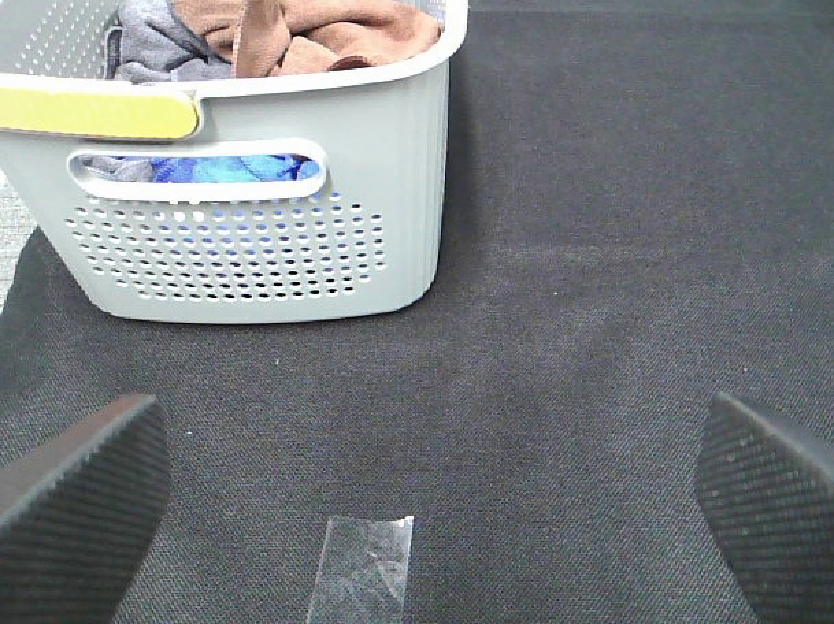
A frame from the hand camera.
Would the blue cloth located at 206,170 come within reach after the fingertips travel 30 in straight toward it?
yes

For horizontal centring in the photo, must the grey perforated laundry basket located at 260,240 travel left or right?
right

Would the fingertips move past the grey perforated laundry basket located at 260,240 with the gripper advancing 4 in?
no

